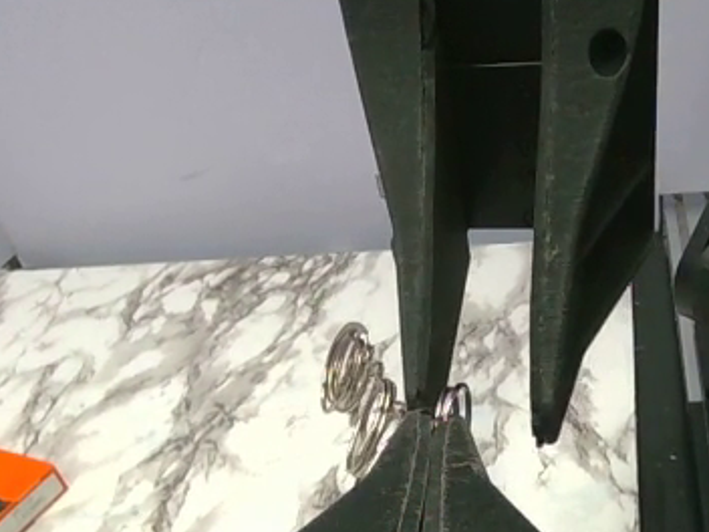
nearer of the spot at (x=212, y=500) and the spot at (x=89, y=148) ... The spot at (x=212, y=500).
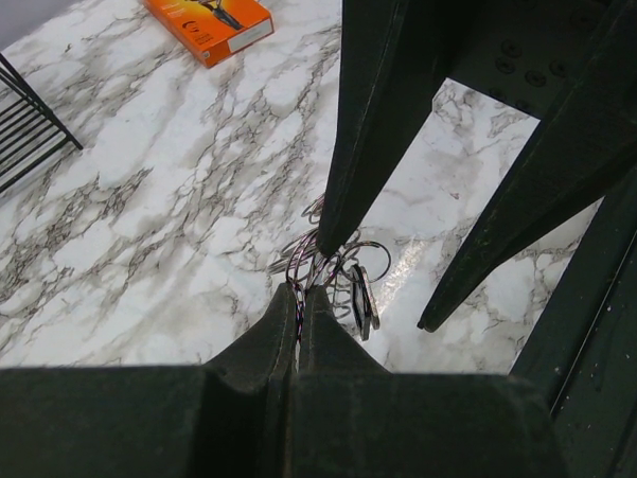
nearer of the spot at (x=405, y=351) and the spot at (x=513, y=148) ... The spot at (x=405, y=351).
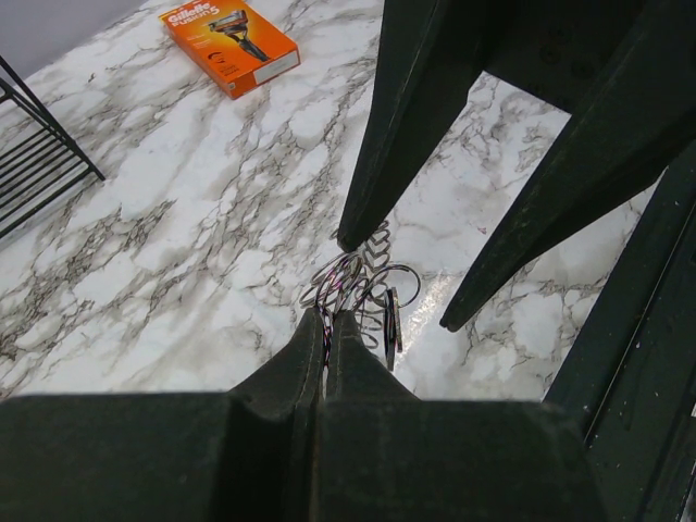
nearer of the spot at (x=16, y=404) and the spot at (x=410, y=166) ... The spot at (x=16, y=404).
